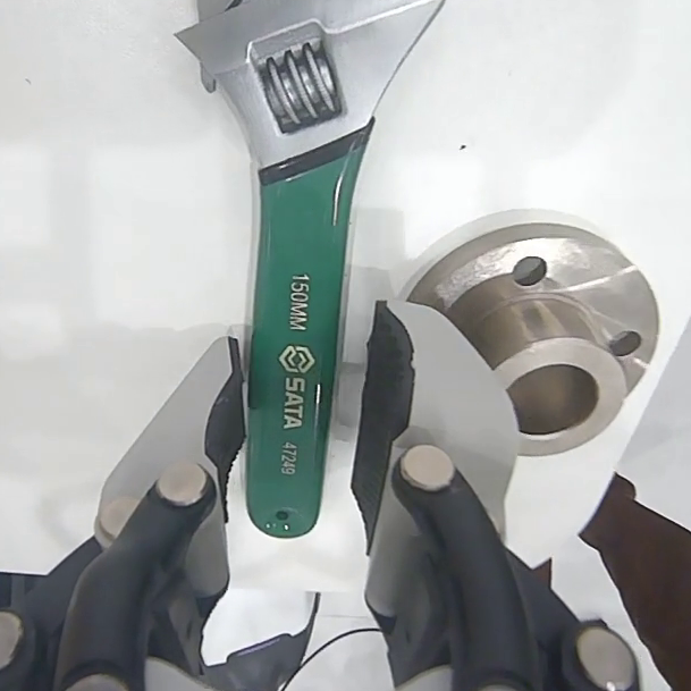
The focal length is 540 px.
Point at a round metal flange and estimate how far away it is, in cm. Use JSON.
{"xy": [550, 302], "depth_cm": 10.7}
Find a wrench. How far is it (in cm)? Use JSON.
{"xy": [303, 60], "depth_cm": 8.9}
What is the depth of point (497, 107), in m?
0.097
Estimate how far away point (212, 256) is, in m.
0.117
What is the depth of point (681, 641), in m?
0.615
